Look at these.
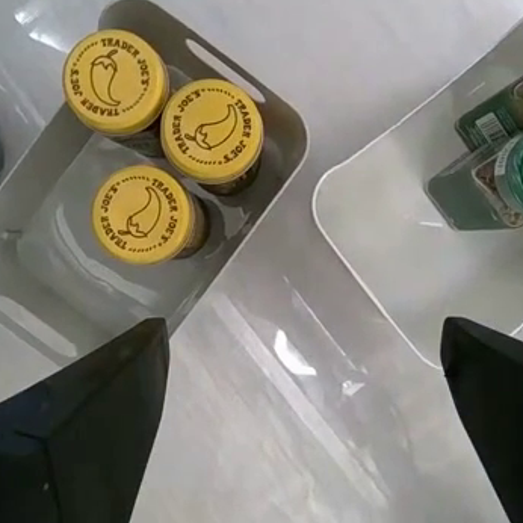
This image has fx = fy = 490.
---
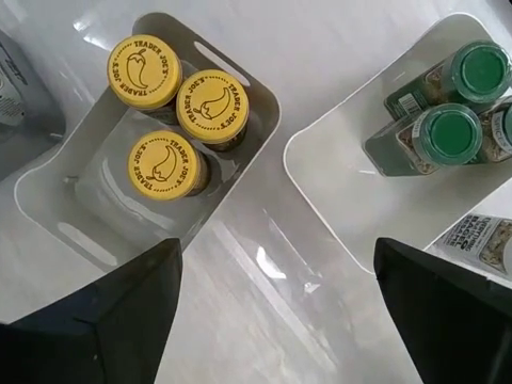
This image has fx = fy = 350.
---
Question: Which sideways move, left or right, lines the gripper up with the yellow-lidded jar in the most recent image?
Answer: Left.

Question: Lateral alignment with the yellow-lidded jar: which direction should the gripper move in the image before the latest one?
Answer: Left.

